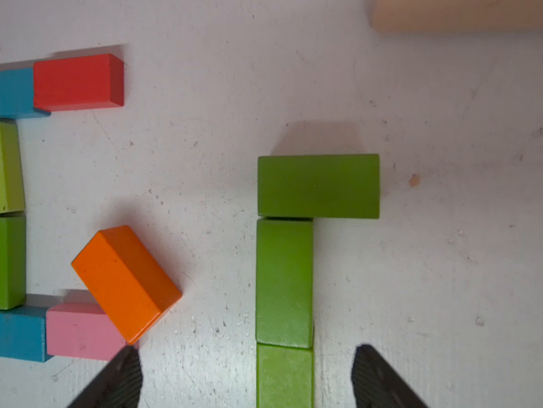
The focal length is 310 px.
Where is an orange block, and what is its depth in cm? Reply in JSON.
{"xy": [133, 290], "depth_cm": 18.1}
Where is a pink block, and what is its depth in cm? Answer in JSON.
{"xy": [81, 331], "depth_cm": 20.4}
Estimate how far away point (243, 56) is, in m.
0.197
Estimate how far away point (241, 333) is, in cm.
19.7
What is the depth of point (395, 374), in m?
0.078
